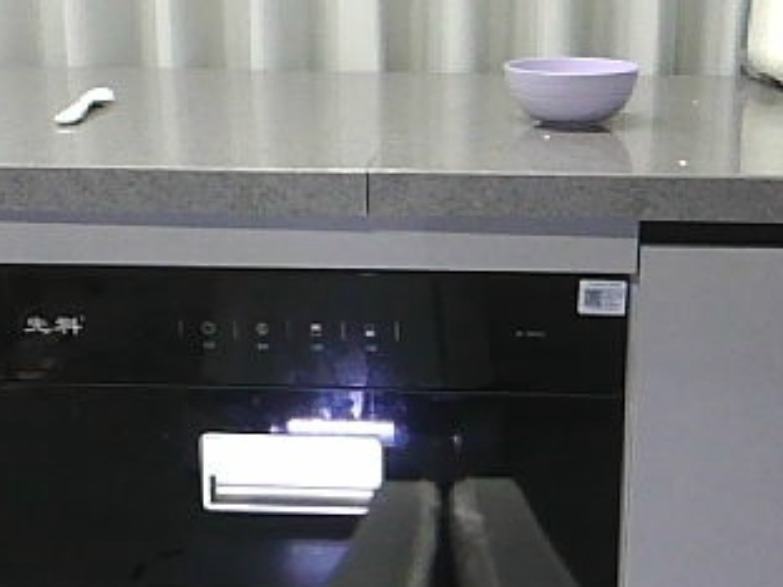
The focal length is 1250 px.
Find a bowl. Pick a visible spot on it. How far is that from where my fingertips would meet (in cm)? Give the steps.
Where the fingertips would meet: at (448, 573), depth ≈ 12.0 cm
Bowl: at (558, 89), depth ≈ 118.4 cm
Forward = object depth - fingertip depth = 118.4 - 12.0 = 106.4 cm
Right of the fingertips ≈ 10.5 cm
Down from the fingertips ≈ -19.5 cm
Total distance = √(forward² + right² + down²) = √(106.4² + 10.5² + (-19.5)²) = 108.7 cm
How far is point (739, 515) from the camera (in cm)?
111.2
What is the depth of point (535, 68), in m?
1.274
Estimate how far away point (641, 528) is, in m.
1.123
